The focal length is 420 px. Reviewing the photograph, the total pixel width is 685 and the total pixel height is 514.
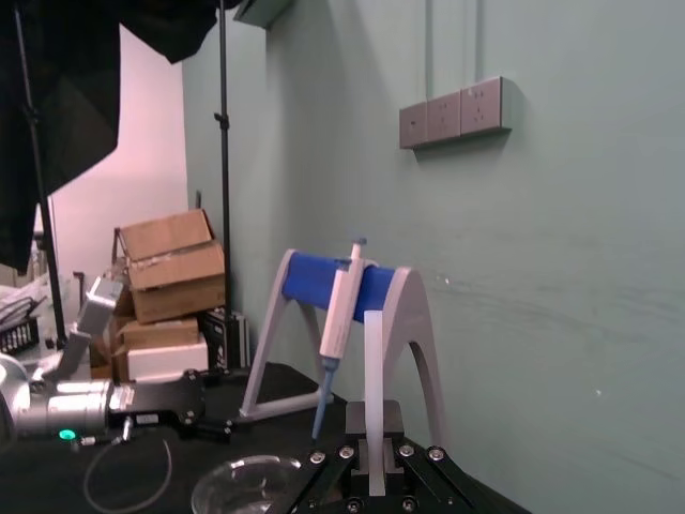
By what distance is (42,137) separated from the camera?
1.12 meters

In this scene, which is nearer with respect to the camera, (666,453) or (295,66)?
(666,453)

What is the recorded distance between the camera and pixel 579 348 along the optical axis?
67.3cm

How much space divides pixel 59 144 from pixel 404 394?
113.6 centimetres

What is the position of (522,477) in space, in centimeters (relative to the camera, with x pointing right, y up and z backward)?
(32.5, -39.4, -77.1)

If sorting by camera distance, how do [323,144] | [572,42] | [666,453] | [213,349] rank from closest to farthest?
[666,453]
[572,42]
[323,144]
[213,349]

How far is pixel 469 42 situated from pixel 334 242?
0.63m

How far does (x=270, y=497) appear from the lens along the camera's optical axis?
36.0 cm

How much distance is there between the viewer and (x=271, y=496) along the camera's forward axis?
1.182ft

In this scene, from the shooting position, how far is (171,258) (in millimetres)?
1800

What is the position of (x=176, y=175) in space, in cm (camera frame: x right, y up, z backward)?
(-104.1, 54.1, -256.2)

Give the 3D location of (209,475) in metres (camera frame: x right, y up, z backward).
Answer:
(-0.111, -0.171, -0.338)

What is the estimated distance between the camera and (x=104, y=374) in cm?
215.3

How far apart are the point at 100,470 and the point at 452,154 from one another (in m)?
0.80

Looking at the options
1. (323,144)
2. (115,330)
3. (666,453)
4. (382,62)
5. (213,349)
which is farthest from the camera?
(115,330)

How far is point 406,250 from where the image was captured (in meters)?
0.99

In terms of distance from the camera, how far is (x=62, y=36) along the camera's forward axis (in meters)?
1.11

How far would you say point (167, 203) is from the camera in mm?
2555

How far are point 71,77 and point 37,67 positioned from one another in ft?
0.24

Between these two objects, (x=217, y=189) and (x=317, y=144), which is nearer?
(x=317, y=144)

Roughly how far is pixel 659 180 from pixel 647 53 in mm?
177

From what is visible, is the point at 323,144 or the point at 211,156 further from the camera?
the point at 211,156

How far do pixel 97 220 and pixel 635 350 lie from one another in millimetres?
2565
